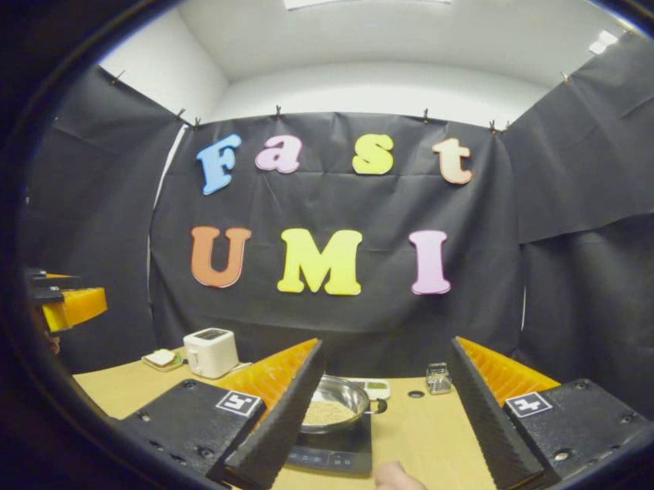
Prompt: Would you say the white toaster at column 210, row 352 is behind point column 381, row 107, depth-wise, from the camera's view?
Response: no

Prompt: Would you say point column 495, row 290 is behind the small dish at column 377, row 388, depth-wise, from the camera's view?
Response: yes

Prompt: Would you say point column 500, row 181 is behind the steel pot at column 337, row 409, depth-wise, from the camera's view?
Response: yes

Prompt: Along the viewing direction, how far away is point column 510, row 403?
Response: 2.0 in

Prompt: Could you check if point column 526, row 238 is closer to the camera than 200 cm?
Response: yes

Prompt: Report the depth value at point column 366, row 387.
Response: 27.8 in

